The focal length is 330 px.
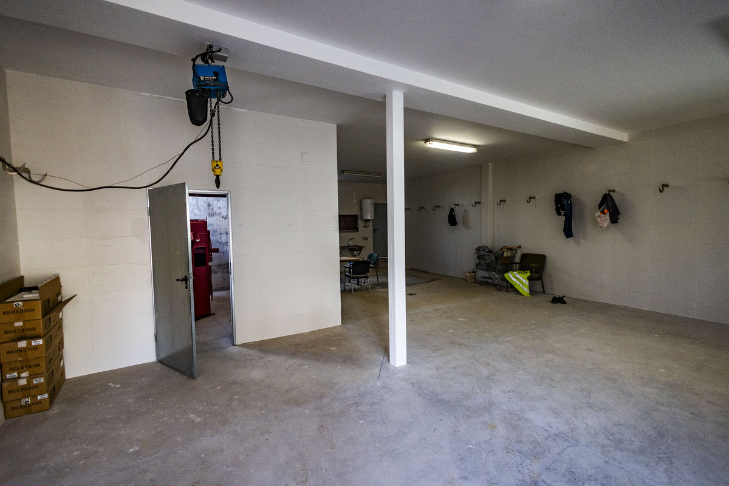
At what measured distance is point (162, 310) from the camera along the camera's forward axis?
362 centimetres

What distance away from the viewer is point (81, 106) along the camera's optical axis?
3.33 m

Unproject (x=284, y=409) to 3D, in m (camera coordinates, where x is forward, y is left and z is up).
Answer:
(2.73, 0.65, -1.36)

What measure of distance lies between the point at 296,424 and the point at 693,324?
5.54 metres

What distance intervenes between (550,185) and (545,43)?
15.4 ft

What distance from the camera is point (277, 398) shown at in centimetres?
291

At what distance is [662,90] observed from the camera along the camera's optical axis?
3717 millimetres

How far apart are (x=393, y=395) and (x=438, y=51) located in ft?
9.80

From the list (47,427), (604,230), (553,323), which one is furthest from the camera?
(604,230)

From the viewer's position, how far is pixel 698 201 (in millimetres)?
4805

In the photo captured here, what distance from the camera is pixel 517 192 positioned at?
748 centimetres

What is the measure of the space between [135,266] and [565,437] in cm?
424

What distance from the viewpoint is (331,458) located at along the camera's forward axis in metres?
2.16

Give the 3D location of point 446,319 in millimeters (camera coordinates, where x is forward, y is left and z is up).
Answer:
(5160, -1273, -1179)

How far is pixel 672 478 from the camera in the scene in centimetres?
195

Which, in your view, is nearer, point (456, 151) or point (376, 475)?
point (376, 475)

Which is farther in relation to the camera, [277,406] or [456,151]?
[456,151]

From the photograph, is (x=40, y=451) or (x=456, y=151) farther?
(x=456, y=151)

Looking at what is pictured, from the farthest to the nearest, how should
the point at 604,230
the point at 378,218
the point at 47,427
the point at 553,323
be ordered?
the point at 378,218
the point at 604,230
the point at 553,323
the point at 47,427

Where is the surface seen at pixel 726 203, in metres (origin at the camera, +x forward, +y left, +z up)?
(4.56, -4.94, 0.54)

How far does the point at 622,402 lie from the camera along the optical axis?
109 inches

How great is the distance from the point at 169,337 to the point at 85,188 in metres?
1.73

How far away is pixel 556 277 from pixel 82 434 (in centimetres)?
740
